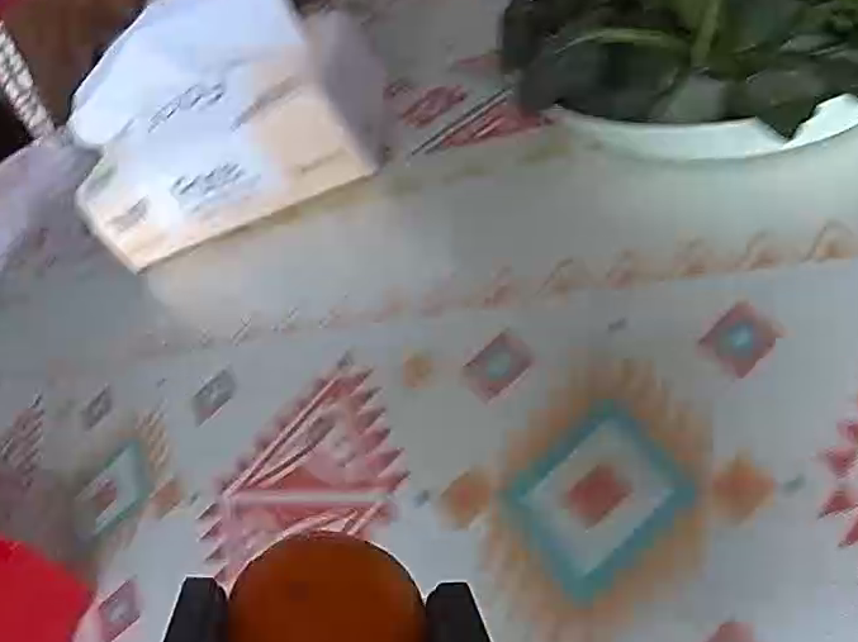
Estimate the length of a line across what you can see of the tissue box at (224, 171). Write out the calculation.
Real size ≈ 15.9 cm
Endpoints: (110, 248), (382, 67)
Size in pixels = sqrt((382 - 110)^2 + (248 - 67)^2) = 327 px
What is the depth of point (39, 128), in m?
0.975
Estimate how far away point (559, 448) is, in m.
0.193
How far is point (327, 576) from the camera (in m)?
0.111
